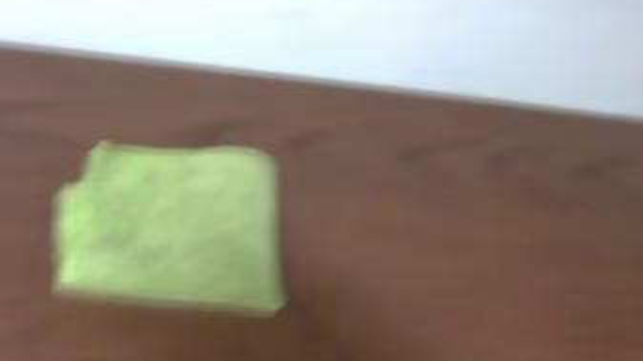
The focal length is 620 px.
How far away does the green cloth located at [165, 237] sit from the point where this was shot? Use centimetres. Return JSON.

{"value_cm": 44.1}

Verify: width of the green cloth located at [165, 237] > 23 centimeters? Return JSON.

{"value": false}

